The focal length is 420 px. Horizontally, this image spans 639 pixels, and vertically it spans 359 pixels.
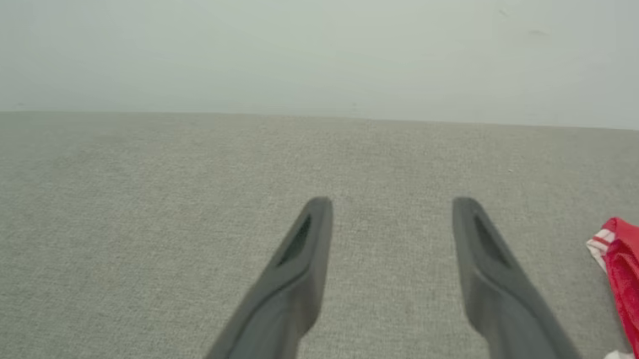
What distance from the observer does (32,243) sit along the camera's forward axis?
14.19 inches

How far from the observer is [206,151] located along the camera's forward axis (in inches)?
18.19

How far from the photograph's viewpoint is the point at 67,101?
2.722ft

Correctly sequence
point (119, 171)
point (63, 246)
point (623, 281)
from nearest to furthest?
1. point (623, 281)
2. point (63, 246)
3. point (119, 171)

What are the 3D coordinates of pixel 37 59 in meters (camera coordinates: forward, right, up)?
(0.793, -0.487, 0.210)

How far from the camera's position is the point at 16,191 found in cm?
43.4

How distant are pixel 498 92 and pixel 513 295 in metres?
0.608

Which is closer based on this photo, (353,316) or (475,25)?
(353,316)

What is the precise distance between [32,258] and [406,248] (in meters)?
0.285

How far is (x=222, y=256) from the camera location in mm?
322

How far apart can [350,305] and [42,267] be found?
0.234 meters

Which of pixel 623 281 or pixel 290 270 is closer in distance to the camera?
pixel 290 270

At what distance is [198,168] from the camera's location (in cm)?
43.4

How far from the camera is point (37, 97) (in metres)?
0.842

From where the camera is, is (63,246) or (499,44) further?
(499,44)

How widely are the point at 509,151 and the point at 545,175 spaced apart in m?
0.055

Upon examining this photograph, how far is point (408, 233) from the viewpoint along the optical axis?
319 mm

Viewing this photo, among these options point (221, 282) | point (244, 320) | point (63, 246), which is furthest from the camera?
point (63, 246)

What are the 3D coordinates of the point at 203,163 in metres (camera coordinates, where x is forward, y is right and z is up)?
(0.439, -0.115, 0.017)

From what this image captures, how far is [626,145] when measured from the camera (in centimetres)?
41.0

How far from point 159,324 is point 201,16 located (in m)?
0.524

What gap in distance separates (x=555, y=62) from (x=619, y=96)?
0.117m

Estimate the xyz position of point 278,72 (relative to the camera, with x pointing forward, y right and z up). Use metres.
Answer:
(0.685, -0.063, 0.173)
